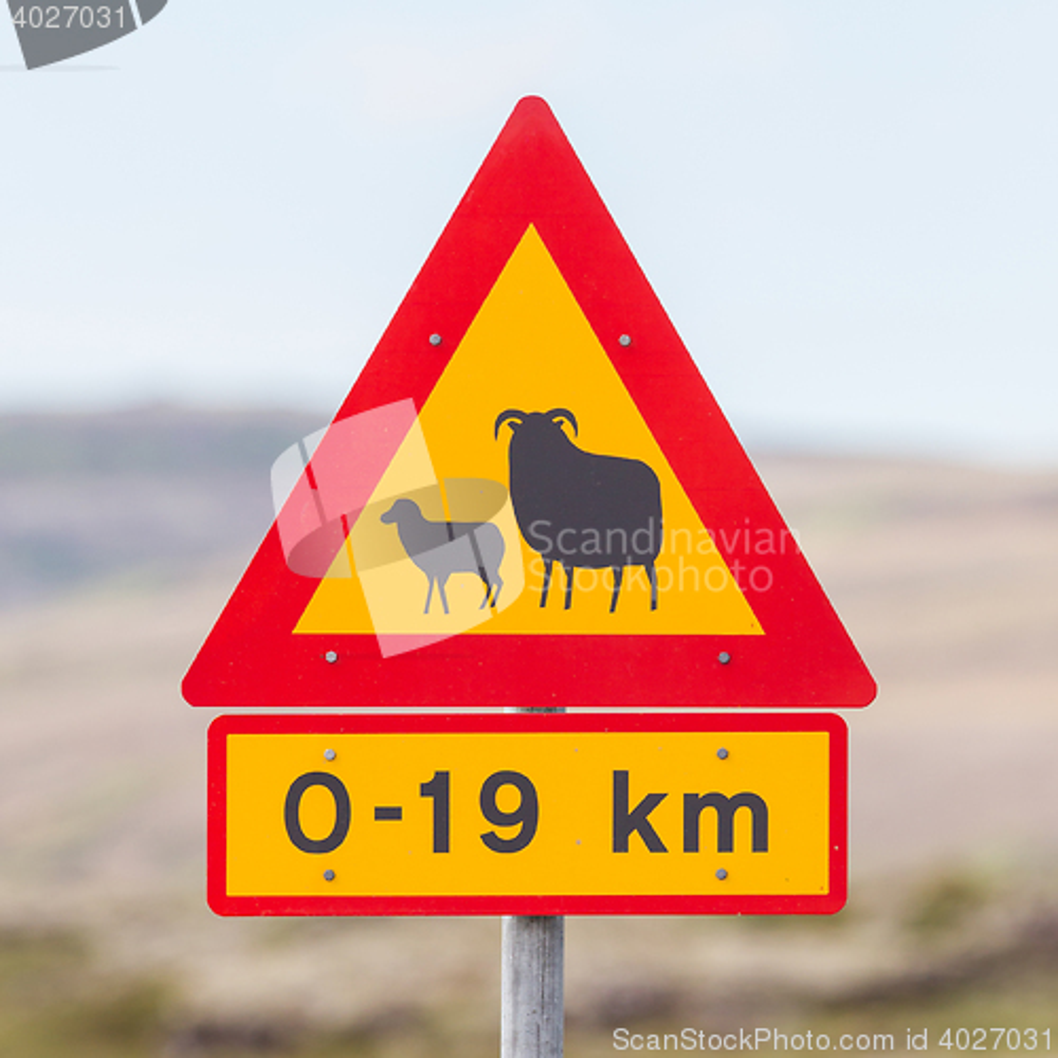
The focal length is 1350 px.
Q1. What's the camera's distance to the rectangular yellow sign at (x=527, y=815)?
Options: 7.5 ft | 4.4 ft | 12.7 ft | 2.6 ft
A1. 4.4 ft

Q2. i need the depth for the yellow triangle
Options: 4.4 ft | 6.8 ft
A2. 4.4 ft

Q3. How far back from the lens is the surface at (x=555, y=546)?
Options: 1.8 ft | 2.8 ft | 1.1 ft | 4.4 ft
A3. 4.4 ft

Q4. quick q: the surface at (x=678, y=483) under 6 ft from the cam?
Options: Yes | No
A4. Yes

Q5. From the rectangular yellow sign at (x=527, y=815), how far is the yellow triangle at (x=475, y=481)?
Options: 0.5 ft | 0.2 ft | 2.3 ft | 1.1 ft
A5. 1.1 ft

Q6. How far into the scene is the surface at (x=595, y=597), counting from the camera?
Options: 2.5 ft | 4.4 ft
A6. 4.4 ft

